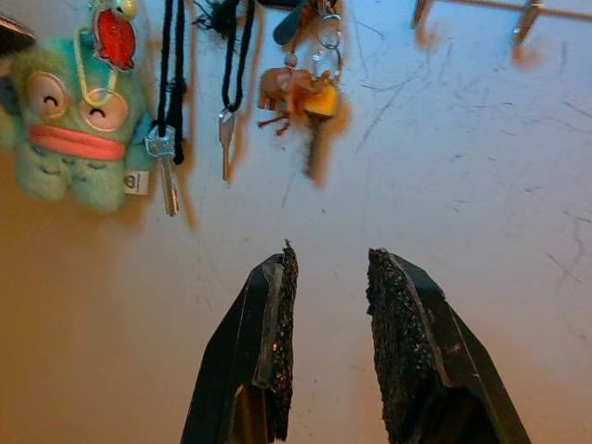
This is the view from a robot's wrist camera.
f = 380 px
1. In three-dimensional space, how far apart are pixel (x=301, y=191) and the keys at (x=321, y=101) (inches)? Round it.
2
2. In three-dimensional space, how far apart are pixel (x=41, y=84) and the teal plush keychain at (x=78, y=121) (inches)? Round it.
1
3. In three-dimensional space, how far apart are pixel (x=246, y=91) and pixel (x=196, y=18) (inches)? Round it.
2
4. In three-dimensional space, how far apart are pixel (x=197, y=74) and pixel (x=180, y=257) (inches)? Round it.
4
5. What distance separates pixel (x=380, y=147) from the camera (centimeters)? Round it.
18
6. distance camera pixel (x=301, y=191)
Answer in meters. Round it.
0.20
